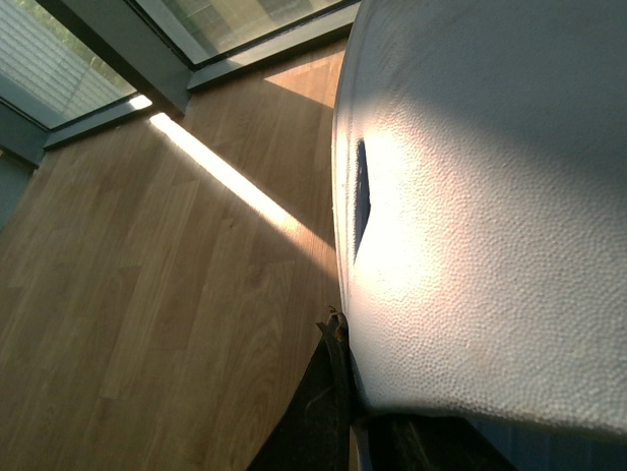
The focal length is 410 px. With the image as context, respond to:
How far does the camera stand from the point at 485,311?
0.197ft

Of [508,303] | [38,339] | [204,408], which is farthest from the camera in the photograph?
[38,339]

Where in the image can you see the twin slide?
[499,194]

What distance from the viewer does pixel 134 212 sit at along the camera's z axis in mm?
1113

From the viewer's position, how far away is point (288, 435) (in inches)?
2.44

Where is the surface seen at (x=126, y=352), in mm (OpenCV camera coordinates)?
(-394, 246, 850)

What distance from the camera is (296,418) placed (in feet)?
0.214

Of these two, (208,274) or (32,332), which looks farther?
(32,332)

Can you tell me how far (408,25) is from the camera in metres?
0.087

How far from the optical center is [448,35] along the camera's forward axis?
0.077 metres

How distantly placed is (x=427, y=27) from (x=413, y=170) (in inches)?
1.28

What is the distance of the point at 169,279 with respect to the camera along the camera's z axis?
89.6 cm

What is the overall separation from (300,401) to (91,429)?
91.9cm

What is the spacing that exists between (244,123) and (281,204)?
34.5cm

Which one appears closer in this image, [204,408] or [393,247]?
[393,247]

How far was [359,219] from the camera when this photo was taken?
82 mm

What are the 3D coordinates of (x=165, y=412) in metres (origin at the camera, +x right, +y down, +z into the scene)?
(-0.265, 0.316, 0.719)

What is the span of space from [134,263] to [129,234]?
11.5 cm
